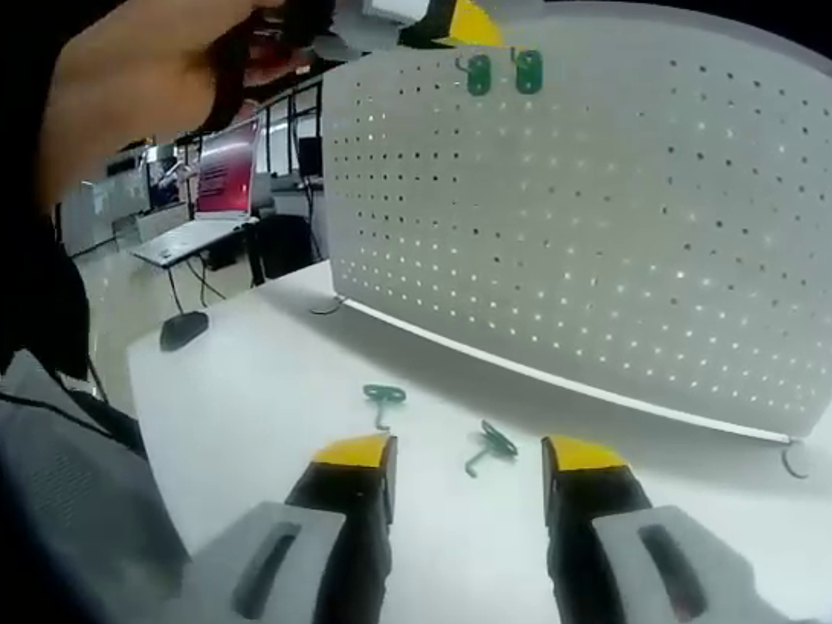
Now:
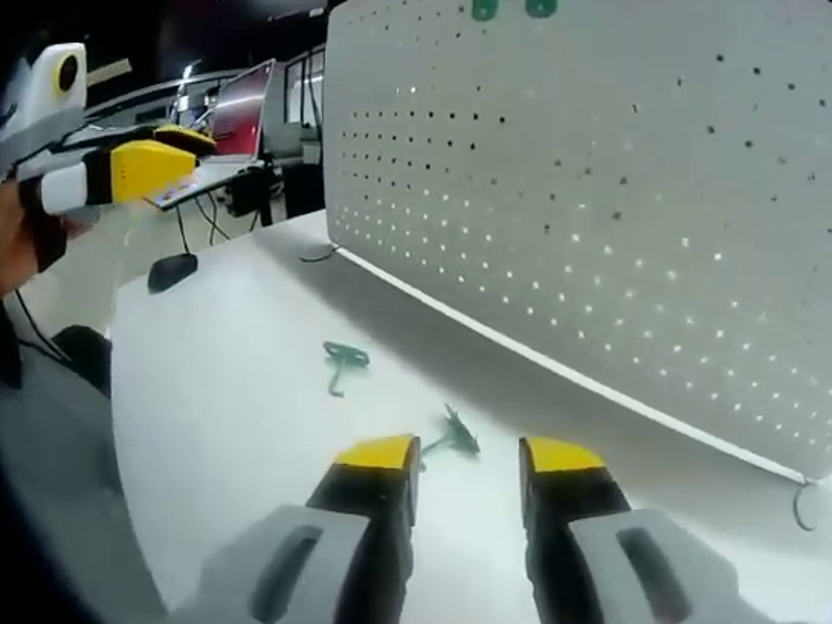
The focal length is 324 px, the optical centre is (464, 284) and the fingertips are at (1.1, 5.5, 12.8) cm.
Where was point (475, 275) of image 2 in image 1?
[484, 314]
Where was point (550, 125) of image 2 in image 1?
[541, 183]
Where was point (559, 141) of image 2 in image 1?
[550, 193]
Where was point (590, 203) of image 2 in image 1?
[578, 244]
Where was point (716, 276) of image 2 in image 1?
[689, 290]
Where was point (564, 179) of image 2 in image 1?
[555, 226]
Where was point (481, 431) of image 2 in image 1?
[513, 441]
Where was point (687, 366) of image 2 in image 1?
[669, 364]
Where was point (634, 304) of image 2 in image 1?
[619, 321]
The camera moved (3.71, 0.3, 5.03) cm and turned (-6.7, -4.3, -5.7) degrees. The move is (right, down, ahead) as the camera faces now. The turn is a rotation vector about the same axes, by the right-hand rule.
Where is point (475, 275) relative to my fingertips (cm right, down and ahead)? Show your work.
Same point in image 1: (484, 314)
Lens distortion: small
With the camera's turn undone = (484, 314) rotated by (6.7, 4.3, 5.7) degrees = (507, 279)
Disparity in x = 507 - 475 = 32 px
Pixels from centre = 507 - 464 = 43 px
Depth = (focal length * move right - pixels from centre * move ahead) / disparity = (324 * 3.71 - 43 * 5.03) / 32 = (1202.04 - 216.29) / 32 = 985.75 / 32 = 30.8 cm
Right of the camera = (x - centre x) * depth / focal length = (475 - 464) * 30.8 / 324 = 1.0 cm
Down from the camera = (y - centre y) * depth / focal length = (275 - 284) * 30.8 / 324 = -0.9 cm
Offset = (right, down, depth) - fingertips = (1.0, -0.9, 30.8) - (1.1, 5.5, 12.8) = (-0.1, -6.4, 18.0) cm
Would closing now pinch that exact spot? no
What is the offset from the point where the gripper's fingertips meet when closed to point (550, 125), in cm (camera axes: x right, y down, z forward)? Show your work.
Same point in image 1: (541, 183)
Lens distortion: too large to triangulate
Estimated depth: about 20.6 cm
Right of the camera: about 6.2 cm
Down from the camera: about -11.4 cm
Offset = (right, down, depth) - fingertips = (6.2, -11.4, 20.6) - (1.1, 5.5, 12.8) = (5.1, -16.9, 7.8) cm
Would closing now pinch that exact spot? no
